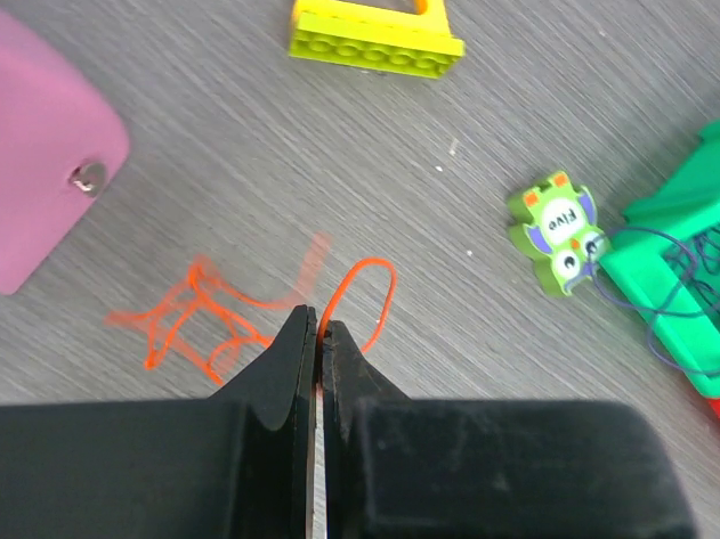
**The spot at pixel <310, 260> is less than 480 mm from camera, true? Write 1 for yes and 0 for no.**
1

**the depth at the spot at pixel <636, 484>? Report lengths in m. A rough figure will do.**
Approximately 0.03 m.

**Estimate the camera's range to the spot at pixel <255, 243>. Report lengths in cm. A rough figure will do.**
Roughly 27 cm from the viewpoint.

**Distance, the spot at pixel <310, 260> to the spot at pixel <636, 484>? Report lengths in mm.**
I get 255 mm.

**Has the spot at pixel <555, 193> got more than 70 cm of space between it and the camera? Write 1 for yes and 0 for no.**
0

